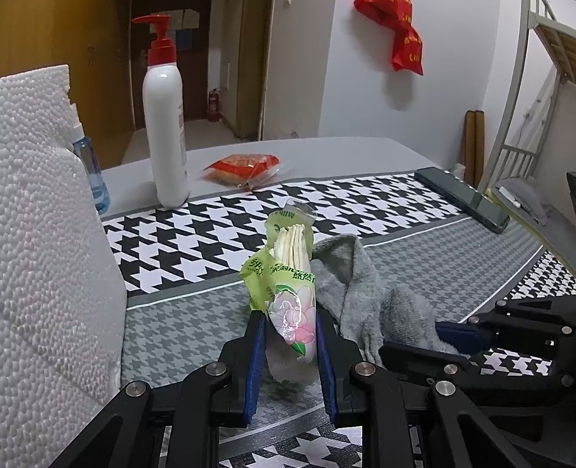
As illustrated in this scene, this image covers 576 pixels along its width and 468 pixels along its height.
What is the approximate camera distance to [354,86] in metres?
1.206

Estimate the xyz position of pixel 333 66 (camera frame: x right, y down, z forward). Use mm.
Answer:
(217, -818, 1103)

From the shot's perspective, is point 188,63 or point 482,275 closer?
point 482,275

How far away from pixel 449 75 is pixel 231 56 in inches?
86.70

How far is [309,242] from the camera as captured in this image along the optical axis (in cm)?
14.5

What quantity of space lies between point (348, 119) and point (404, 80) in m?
0.460

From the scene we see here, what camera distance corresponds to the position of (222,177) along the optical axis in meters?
0.305

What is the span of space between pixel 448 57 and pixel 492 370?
76.84 inches

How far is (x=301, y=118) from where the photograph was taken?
1.443 metres

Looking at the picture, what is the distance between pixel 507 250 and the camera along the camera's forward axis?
0.258 metres

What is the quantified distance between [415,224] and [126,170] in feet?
1.299

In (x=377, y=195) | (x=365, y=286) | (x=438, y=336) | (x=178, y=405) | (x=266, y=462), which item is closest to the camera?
(x=178, y=405)

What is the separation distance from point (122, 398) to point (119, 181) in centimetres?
33.4

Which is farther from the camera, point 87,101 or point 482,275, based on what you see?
point 87,101

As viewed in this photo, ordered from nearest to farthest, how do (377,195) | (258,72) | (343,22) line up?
(377,195), (343,22), (258,72)

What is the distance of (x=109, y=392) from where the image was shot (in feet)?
0.301

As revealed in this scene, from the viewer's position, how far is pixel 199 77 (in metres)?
3.037

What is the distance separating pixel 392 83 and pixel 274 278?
1.568 m

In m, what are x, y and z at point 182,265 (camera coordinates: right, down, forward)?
(-0.084, 0.024, 0.201)

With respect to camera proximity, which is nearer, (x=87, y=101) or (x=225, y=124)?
(x=87, y=101)

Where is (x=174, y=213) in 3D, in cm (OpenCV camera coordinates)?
(-11.6, -2.2, 25.7)

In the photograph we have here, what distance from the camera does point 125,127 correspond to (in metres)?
2.444

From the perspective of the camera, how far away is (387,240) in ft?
0.812
